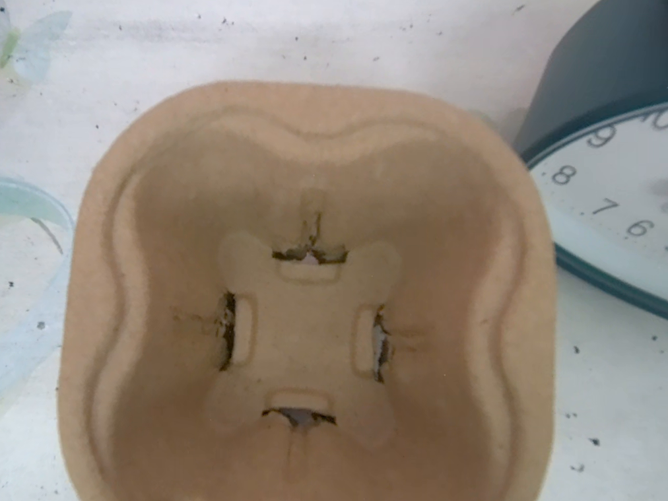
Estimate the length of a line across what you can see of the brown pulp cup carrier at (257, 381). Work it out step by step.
True size ≈ 10.3 cm
Edge pixels: (60, 380), (552, 384)
Size in the image = √((552 − 60)² + (384 − 380)²) = 492 px
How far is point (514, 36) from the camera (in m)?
0.166
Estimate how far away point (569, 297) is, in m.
0.154
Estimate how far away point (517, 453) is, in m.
0.090
